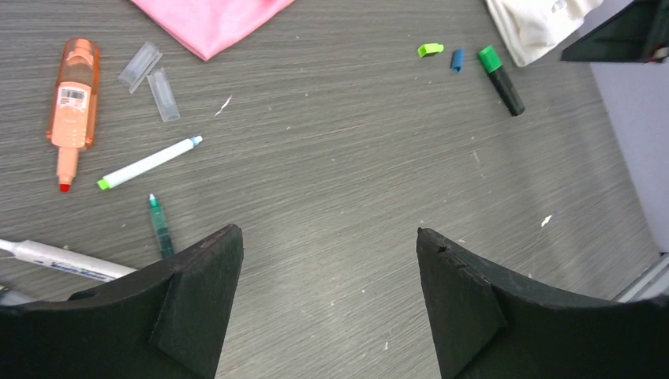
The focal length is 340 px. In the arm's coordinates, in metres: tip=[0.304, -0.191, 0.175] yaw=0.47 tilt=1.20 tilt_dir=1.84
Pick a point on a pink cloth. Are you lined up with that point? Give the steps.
Pink cloth: at (207, 24)
Where the gripper would land if lowered straight down: (247, 259)
Gap right in the image ≈ -0.053 m
Gap up in the image ≈ 0.200 m
Image right, in the arm's axes = (cos(yaw), sin(yaw)) = (cos(0.47), sin(0.47)) = (0.892, 0.453)
Image up, in the arm's axes = (-sin(yaw), cos(yaw)) = (-0.453, 0.892)
Move = gap right × image right + gap up × image up = -0.053 × (0.892, 0.453) + 0.200 × (-0.453, 0.892) = (-0.138, 0.154) m
Goal = tip + move = (0.304, -0.191) + (-0.138, 0.154) = (0.166, -0.037) m
Length of the move = √((-0.138)² + 0.154²) = 0.207 m
Lined up (within 0.02 m)? 0.207 ≥ 0.02, so no
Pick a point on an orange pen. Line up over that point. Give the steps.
Orange pen: at (70, 130)
Where the gripper would land if lowered straight down: (247, 259)
Gap right in the image ≈ -0.133 m
Gap up in the image ≈ 0.082 m
Image right, in the arm's axes = (cos(yaw), sin(yaw)) = (cos(0.47), sin(0.47)) = (0.892, 0.453)
Image up, in the arm's axes = (-sin(yaw), cos(yaw)) = (-0.453, 0.892)
Move = gap right × image right + gap up × image up = -0.133 × (0.892, 0.453) + 0.082 × (-0.453, 0.892) = (-0.156, 0.013) m
Goal = tip + move = (0.304, -0.191) + (-0.156, 0.013) = (0.148, -0.178) m
Length of the move = √((-0.156)² + 0.013²) = 0.157 m
Already lined up (within 0.02 m)? 0.157 ≥ 0.02, so no
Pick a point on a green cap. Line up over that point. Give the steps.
Green cap: at (491, 62)
Where the gripper would land if lowered straight down: (247, 259)
Gap right in the image ≈ 0.307 m
Gap up in the image ≈ 0.274 m
Image right, in the arm's axes = (cos(yaw), sin(yaw)) = (cos(0.47), sin(0.47)) = (0.892, 0.453)
Image up, in the arm's axes = (-sin(yaw), cos(yaw)) = (-0.453, 0.892)
Move = gap right × image right + gap up × image up = 0.307 × (0.892, 0.453) + 0.274 × (-0.453, 0.892) = (0.150, 0.383) m
Goal = tip + move = (0.304, -0.191) + (0.150, 0.383) = (0.454, 0.192) m
Length of the move = √(0.150² + 0.383²) = 0.411 m
Already lined up (within 0.02 m)? 0.411 ≥ 0.02, so no
